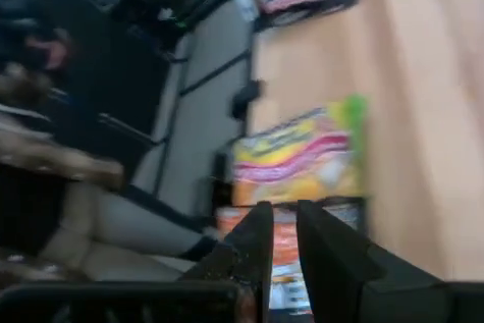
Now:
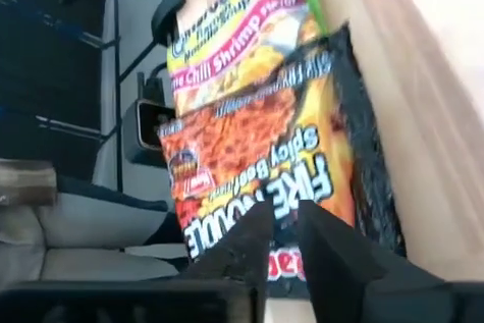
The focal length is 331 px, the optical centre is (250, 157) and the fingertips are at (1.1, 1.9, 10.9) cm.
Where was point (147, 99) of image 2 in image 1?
[216, 173]
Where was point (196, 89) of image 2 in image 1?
[256, 184]
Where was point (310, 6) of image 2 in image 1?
[354, 155]
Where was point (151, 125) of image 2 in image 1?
[214, 201]
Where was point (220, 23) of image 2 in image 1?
[286, 142]
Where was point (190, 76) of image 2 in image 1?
[253, 173]
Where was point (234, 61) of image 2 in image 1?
[290, 177]
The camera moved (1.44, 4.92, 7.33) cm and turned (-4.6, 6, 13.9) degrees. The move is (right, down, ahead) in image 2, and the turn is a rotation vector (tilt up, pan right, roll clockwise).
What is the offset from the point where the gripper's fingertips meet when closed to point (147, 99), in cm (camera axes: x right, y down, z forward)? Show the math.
Same point in image 1: (216, 173)
Lens distortion: small
Without the rotation = (216, 173) rotated by (4.6, -6, -13.9) degrees = (183, 159)
Parallax in y = 159 - 99 = 60 px
Pixels from centre = 159 - 157 = 2 px
Depth = (focal length * move down - pixels from centre * move ahead) / parallax = (331 * 4.92 - 2 * 7.33) / 60 = (1628.52 - 14.66) / 60 = 1613.86 / 60 = 26.9 cm
Right of the camera = (x - centre x) * depth / focal length = (147 - 250) * 26.9 / 331 = -8.4 cm
Down from the camera = (y - centre y) * depth / focal length = (99 - 157) * 26.9 / 331 = -4.7 cm
Offset = (right, down, depth) - fingertips = (-8.4, -4.7, 26.9) - (1.1, 1.9, 10.9) = (-9.5, -6.6, 16.0) cm
Between the fingers? no
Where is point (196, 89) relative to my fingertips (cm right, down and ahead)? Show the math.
Same point in image 1: (256, 184)
Lens distortion: small
Without the rotation = (256, 184) rotated by (4.6, -6, -13.9) degrees = (225, 160)
Parallax in y = 160 - 89 = 71 px
Pixels from centre = 160 - 157 = 3 px
Depth = (focal length * move down - pixels from centre * move ahead) / parallax = (331 * 4.92 - 3 * 7.33) / 71 = (1628.52 - 21.99) / 71 = 1606.53 / 71 = 22.6 cm
Right of the camera = (x - centre x) * depth / focal length = (196 - 250) * 22.6 / 331 = -3.7 cm
Down from the camera = (y - centre y) * depth / focal length = (89 - 157) * 22.6 / 331 = -4.6 cm
Offset = (right, down, depth) - fingertips = (-3.7, -4.6, 22.6) - (1.1, 1.9, 10.9) = (-4.8, -6.5, 11.7) cm
Between the fingers? no
